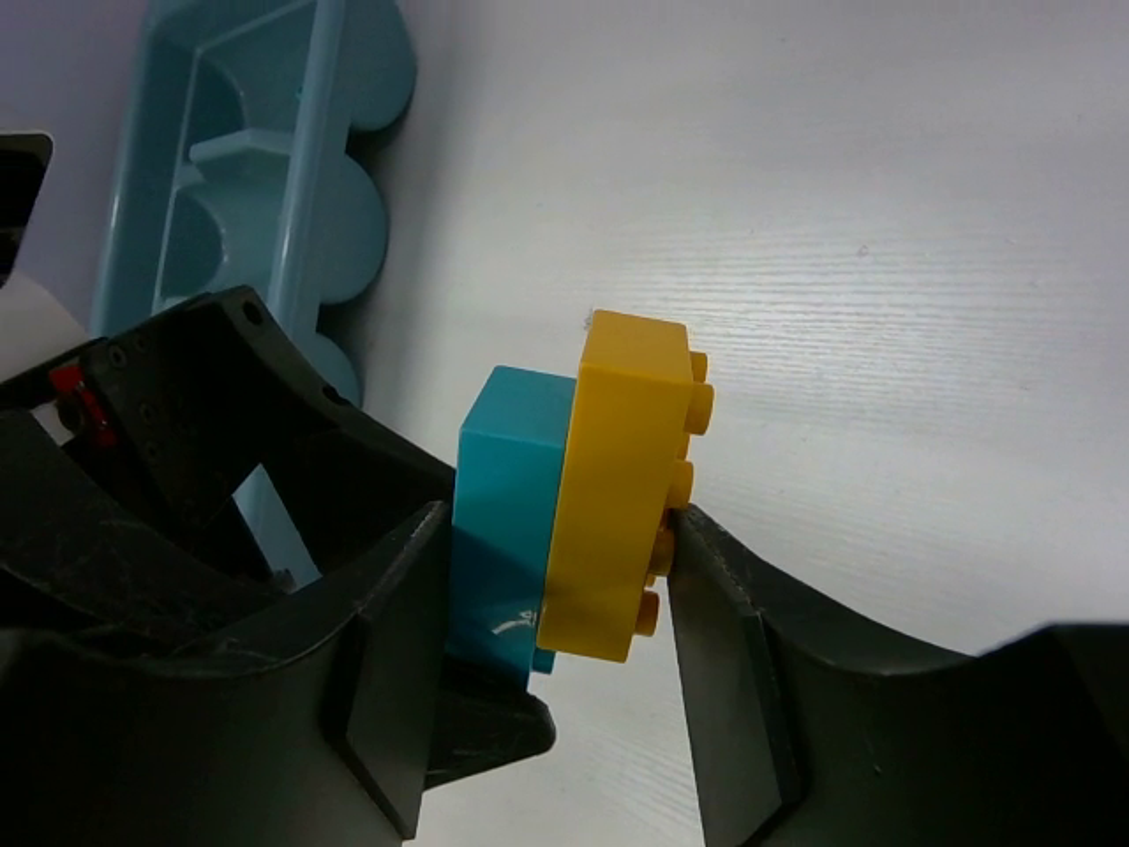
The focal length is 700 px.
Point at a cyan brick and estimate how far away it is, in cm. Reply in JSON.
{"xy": [508, 512], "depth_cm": 13.0}
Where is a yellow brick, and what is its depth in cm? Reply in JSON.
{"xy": [609, 486], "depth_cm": 12.5}
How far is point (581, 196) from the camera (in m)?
0.394
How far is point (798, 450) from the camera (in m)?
0.305
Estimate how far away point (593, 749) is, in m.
0.351
